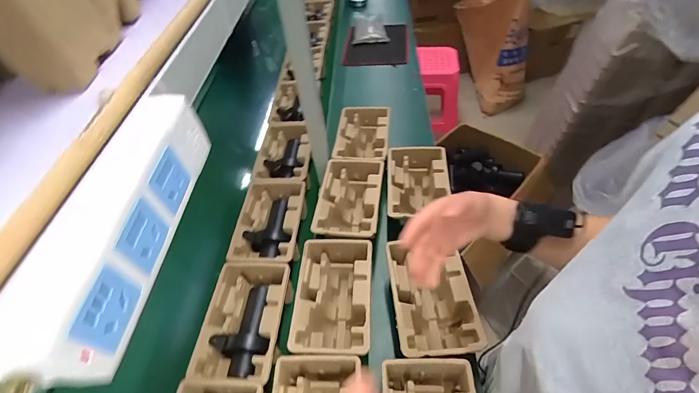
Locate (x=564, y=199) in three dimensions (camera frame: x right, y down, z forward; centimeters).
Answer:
(93.7, 1.2, 144.8)

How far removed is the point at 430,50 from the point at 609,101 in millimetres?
899

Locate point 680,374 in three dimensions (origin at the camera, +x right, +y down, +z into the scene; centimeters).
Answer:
(18.0, 9.7, 18.1)

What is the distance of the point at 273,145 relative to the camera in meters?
0.962

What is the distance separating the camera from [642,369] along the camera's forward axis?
20.1 centimetres

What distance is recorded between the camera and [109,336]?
0.542ft

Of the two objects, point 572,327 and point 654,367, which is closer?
point 654,367

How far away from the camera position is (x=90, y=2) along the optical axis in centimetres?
22.6

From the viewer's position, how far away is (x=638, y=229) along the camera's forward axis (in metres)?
0.236

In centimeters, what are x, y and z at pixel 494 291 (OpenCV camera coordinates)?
(59.4, 39.2, 136.6)

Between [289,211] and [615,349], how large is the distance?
2.106 ft

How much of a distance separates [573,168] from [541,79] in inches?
36.60

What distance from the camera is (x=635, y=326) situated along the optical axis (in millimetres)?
214

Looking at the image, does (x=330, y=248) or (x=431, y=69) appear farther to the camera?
(x=431, y=69)

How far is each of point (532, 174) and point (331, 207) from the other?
0.964m

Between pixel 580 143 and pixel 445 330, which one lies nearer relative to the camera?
pixel 445 330

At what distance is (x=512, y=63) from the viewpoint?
1802 millimetres

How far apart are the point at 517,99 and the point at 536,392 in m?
2.099

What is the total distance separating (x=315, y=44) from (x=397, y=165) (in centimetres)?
63.3

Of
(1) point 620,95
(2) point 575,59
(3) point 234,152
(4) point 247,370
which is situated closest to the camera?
(4) point 247,370

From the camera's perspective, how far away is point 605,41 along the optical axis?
3.580 feet

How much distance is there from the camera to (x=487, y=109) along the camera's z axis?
6.689 feet

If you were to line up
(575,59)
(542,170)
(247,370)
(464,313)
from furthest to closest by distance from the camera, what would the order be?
(542,170)
(575,59)
(464,313)
(247,370)
